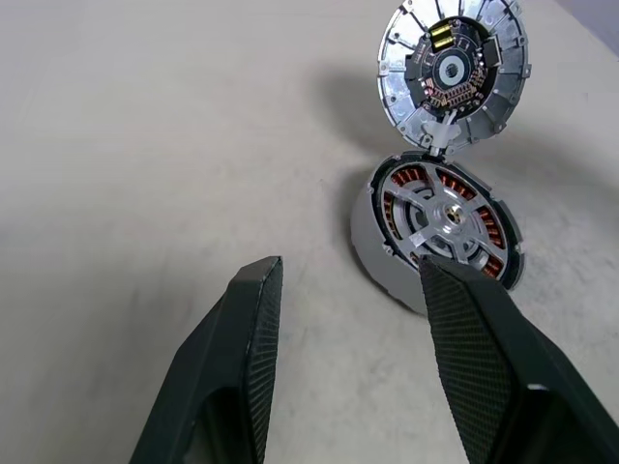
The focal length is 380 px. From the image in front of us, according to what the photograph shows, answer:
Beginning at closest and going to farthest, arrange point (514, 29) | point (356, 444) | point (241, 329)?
point (241, 329), point (356, 444), point (514, 29)

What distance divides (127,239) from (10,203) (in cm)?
4.7

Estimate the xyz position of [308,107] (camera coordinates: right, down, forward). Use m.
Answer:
(-0.001, -0.079, 0.240)

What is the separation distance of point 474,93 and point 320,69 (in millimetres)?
107

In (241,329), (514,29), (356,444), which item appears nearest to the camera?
(241,329)

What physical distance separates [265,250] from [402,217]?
0.068 metres

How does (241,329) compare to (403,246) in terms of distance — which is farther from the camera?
(403,246)

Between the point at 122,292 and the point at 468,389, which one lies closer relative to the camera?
the point at 468,389

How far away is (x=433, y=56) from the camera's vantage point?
0.201m

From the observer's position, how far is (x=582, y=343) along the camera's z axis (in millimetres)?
207

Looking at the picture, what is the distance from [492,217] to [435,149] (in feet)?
0.159

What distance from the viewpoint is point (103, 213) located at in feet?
0.535

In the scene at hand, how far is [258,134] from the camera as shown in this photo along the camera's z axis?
216 millimetres

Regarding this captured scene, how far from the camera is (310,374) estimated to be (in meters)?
0.155

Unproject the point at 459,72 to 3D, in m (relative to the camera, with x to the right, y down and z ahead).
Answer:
(0.081, -0.087, 0.204)

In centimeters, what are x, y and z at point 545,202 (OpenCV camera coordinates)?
(16.3, -2.2, 26.2)

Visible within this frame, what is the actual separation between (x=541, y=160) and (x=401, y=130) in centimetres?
14.4

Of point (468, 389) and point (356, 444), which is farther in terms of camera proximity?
point (356, 444)

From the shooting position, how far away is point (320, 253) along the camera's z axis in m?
0.186

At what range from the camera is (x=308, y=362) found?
157mm

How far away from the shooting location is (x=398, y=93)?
0.207 meters

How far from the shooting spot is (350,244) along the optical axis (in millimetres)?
195

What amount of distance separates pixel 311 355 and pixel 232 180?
0.094m
